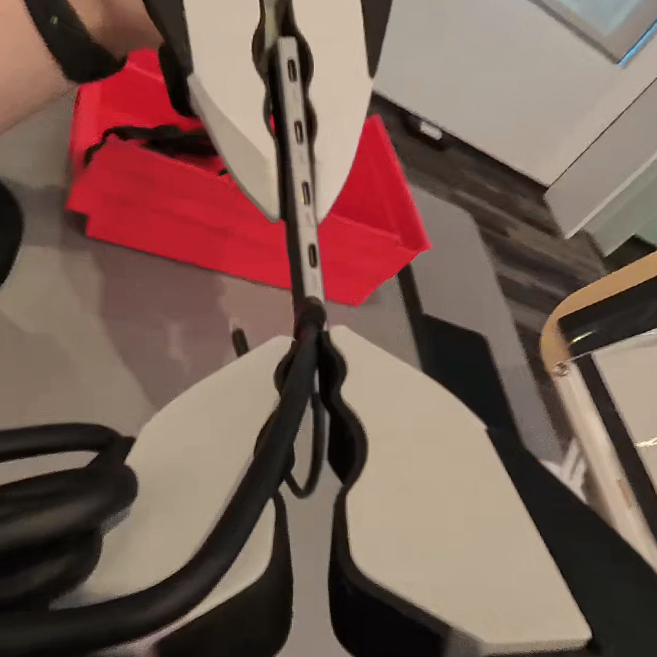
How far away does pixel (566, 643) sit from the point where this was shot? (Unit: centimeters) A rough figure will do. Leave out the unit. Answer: 6
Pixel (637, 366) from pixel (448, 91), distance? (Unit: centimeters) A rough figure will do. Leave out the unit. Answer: 302
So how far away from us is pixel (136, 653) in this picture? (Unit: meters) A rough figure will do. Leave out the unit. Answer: 0.06
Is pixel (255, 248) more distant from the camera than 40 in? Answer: no
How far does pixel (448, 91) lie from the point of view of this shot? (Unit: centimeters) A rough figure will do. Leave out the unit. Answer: 313
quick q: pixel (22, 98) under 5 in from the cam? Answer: no
